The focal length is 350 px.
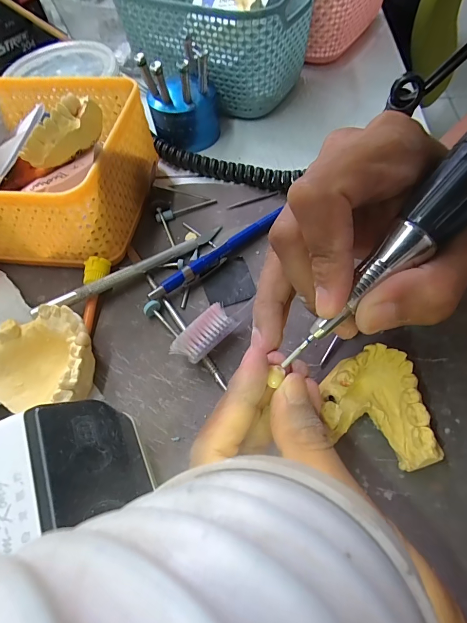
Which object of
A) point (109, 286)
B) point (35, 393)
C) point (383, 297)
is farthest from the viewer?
point (109, 286)

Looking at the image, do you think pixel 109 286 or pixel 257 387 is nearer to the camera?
pixel 257 387

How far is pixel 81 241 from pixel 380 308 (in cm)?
19.1

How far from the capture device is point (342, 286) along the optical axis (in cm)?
12.3

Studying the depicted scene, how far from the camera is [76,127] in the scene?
241mm

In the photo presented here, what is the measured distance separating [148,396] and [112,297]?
0.08 m

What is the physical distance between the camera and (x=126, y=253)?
0.26 metres

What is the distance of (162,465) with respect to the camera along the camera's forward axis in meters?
0.18

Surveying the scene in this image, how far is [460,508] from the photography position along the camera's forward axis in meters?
0.16

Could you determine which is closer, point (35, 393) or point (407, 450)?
point (407, 450)

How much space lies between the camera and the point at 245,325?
8.58 inches

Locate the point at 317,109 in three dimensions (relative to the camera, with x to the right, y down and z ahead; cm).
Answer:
(8.3, -19.5, 35.3)

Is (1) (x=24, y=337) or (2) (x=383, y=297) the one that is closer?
(2) (x=383, y=297)

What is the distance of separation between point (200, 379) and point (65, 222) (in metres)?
0.12

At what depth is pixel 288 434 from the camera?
125mm

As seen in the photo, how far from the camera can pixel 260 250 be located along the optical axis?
0.825 ft

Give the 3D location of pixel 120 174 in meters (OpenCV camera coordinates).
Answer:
(-0.075, -0.090, 0.242)

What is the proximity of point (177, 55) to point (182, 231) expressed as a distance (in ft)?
0.56

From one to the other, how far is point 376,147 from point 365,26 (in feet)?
1.31

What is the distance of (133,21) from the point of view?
318mm

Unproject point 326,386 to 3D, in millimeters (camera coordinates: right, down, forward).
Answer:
(49, 40, 179)

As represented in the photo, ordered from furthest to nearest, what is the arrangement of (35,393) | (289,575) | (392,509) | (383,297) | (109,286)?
1. (109,286)
2. (35,393)
3. (392,509)
4. (383,297)
5. (289,575)

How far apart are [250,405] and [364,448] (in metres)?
0.09
